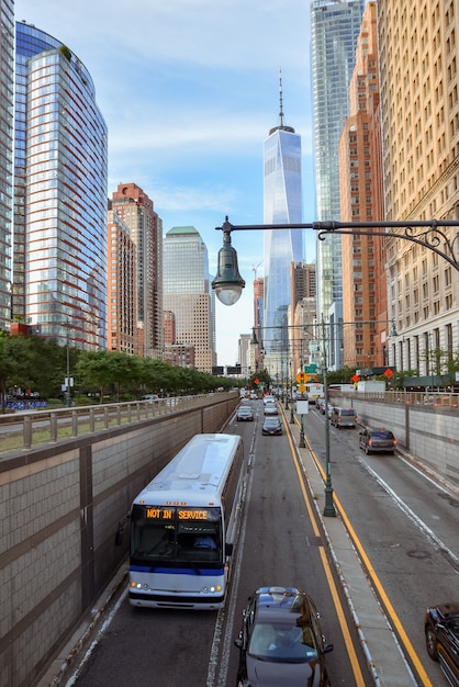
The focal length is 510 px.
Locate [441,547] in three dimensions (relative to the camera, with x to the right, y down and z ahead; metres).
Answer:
(7.42, 7.12, 17.84)

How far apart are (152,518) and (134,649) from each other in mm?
2758

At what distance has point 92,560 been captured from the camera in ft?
44.2

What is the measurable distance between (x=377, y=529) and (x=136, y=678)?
40.9 ft

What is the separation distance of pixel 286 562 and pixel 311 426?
43.4m

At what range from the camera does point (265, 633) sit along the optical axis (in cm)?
893

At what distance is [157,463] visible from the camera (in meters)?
23.2

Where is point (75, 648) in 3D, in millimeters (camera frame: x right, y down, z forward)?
(-3306, 6531, 10945)

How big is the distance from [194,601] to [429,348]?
6443 centimetres

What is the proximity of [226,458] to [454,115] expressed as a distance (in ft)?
190

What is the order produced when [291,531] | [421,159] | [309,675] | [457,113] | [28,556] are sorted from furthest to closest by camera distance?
1. [421,159]
2. [457,113]
3. [291,531]
4. [28,556]
5. [309,675]

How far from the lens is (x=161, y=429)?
24844mm

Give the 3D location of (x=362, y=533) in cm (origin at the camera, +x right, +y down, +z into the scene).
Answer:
(504, 720, 1930)

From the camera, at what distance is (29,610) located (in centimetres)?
964

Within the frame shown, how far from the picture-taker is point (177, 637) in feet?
38.3

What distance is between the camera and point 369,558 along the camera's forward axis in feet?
54.5

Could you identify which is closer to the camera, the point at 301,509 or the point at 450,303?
the point at 301,509

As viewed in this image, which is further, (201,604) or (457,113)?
(457,113)

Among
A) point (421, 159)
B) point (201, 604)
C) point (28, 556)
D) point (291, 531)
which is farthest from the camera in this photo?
point (421, 159)

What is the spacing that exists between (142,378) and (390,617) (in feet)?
217

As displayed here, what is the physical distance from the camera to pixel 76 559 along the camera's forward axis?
12281 mm

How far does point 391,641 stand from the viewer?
11031 millimetres

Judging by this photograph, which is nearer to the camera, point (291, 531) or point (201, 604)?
point (201, 604)
